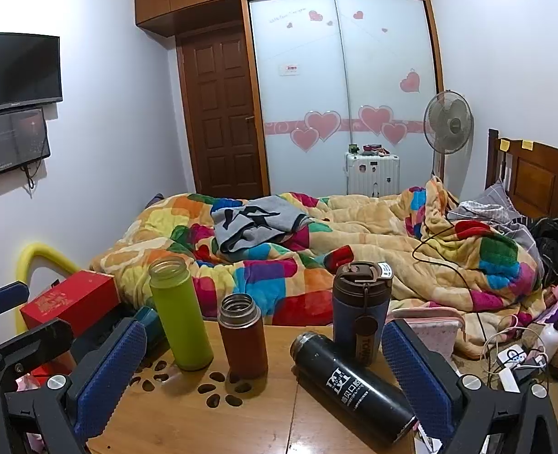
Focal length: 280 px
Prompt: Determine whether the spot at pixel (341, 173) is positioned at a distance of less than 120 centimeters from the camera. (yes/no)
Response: no

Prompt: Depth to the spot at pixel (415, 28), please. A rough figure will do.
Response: 168 centimeters

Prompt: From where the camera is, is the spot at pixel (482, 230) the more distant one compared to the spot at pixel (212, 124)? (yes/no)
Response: no

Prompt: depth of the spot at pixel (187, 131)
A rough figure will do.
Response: 280 centimeters

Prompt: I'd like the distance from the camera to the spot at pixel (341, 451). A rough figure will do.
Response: 25 centimeters

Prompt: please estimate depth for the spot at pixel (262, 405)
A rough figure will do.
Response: 33 centimeters

